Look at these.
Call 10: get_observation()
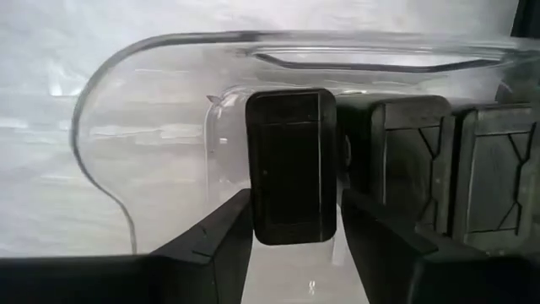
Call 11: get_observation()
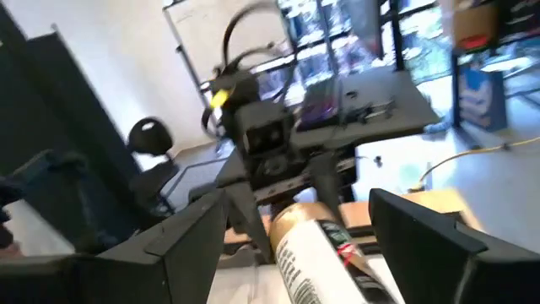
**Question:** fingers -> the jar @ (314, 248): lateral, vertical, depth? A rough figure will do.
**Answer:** Right by 2 centimetres, down by 6 centimetres, forward by 5 centimetres

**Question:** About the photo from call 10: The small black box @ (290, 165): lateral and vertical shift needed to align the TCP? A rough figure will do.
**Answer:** Left by 0 centimetres, up by 2 centimetres

